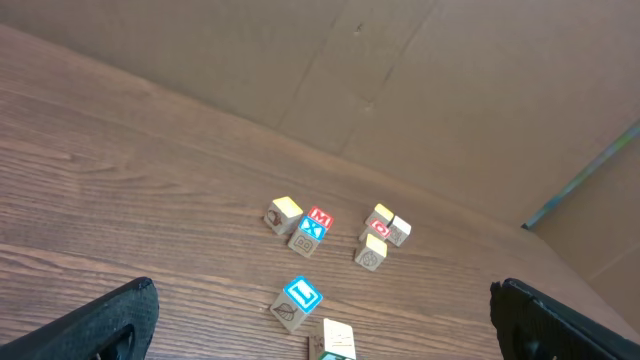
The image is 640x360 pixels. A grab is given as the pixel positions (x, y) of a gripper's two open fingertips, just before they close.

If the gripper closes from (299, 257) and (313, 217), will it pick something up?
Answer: Yes

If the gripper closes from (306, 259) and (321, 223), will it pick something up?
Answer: Yes

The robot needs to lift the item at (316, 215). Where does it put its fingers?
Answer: [[303, 214], [305, 259]]

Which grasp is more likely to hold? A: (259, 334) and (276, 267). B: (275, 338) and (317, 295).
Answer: B

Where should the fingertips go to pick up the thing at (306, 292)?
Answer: [[254, 310], [327, 318]]

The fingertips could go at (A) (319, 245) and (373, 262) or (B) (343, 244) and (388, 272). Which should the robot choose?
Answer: B

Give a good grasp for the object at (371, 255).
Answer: [[349, 247], [383, 266]]

